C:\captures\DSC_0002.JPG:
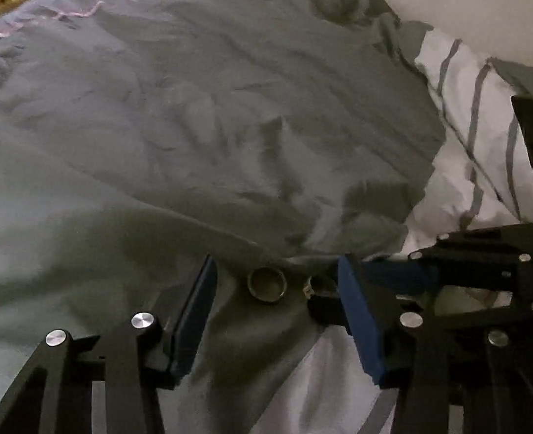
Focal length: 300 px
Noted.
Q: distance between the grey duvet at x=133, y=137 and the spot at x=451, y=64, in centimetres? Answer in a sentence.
As the crow flies, the grey duvet at x=133, y=137 to the spot at x=451, y=64 is 35 centimetres.

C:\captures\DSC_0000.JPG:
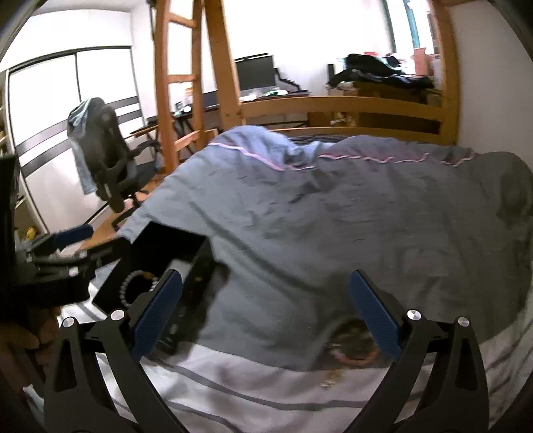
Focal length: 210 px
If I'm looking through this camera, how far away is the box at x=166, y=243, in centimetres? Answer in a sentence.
The box at x=166, y=243 appears at a camera distance of 32 centimetres.

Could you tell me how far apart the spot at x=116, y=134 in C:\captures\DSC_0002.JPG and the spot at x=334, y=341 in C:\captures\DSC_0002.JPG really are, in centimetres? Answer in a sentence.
The Euclidean distance from the spot at x=116, y=134 in C:\captures\DSC_0002.JPG to the spot at x=334, y=341 in C:\captures\DSC_0002.JPG measures 18 centimetres.

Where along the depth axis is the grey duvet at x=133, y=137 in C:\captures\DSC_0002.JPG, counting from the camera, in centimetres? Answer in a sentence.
The distance from the camera to the grey duvet at x=133, y=137 in C:\captures\DSC_0002.JPG is 19 centimetres.

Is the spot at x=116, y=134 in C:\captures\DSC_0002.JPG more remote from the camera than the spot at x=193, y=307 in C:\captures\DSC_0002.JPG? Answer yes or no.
yes

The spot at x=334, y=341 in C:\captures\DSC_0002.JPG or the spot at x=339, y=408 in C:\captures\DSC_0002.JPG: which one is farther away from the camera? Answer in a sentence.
Between the spot at x=334, y=341 in C:\captures\DSC_0002.JPG and the spot at x=339, y=408 in C:\captures\DSC_0002.JPG, the one lying at greater depth is the spot at x=334, y=341 in C:\captures\DSC_0002.JPG.

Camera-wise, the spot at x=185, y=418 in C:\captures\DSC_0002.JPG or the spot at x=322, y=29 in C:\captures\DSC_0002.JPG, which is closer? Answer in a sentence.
Depth-wise, of the spot at x=185, y=418 in C:\captures\DSC_0002.JPG and the spot at x=322, y=29 in C:\captures\DSC_0002.JPG, the nearer is the spot at x=185, y=418 in C:\captures\DSC_0002.JPG.

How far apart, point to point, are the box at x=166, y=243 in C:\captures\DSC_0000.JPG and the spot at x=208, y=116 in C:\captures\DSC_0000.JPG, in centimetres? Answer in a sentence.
The vector from the box at x=166, y=243 in C:\captures\DSC_0000.JPG to the spot at x=208, y=116 in C:\captures\DSC_0000.JPG has a length of 197 centimetres.

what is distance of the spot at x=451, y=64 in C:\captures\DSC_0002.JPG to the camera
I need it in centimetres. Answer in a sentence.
The z-distance from the camera to the spot at x=451, y=64 in C:\captures\DSC_0002.JPG is 28 centimetres.

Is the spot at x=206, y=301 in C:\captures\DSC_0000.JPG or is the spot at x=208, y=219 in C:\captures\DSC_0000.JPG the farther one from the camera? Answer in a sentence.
Checking the spot at x=206, y=301 in C:\captures\DSC_0000.JPG against the spot at x=208, y=219 in C:\captures\DSC_0000.JPG, the farther from the camera turns out to be the spot at x=208, y=219 in C:\captures\DSC_0000.JPG.

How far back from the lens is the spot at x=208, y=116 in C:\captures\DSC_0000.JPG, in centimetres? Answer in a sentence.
Relative to the camera, the spot at x=208, y=116 in C:\captures\DSC_0000.JPG sits at a depth of 192 centimetres.

